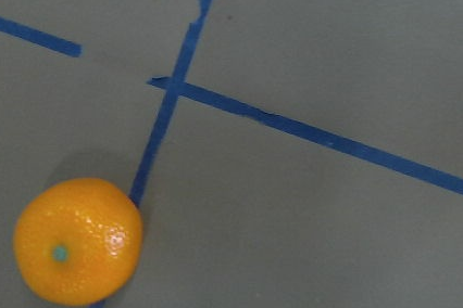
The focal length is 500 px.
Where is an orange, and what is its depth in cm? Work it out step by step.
Position in the image: (77, 234)
Opposite edges: (18, 262), (140, 221)
Size in pixels = √((140 - 18)² + (262 - 221)²) = 129 px
Physical size ≈ 7.8 cm
Distance = focal length · physical size / size in pixels = 500 · 7.8 / 129 = 30.2 cm
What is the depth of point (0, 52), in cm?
34.2
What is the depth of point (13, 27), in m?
0.342
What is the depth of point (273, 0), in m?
0.324
